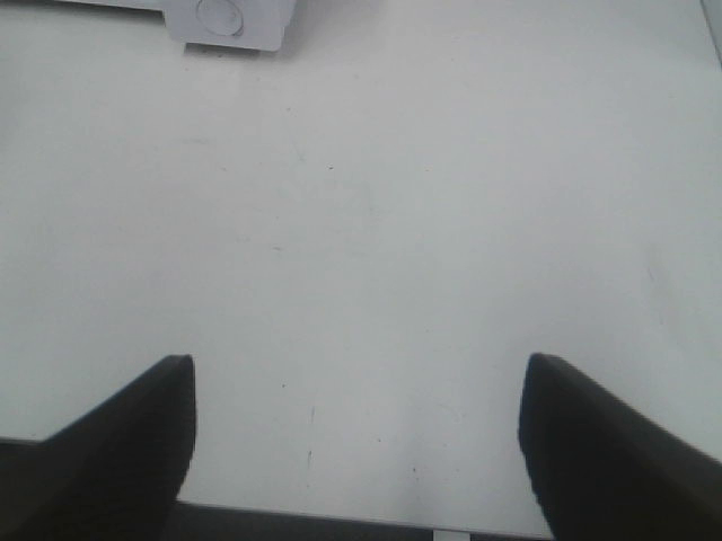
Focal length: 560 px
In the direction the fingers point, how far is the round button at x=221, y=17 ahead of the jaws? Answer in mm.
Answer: around 375 millimeters
